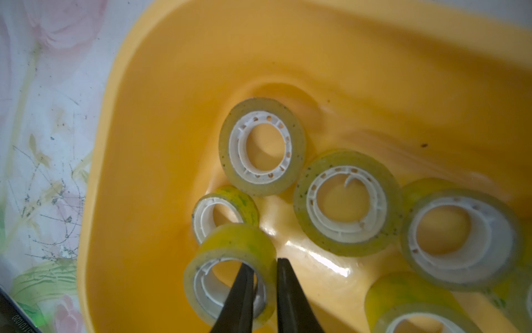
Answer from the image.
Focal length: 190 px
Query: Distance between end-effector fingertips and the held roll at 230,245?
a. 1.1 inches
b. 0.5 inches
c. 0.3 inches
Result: a
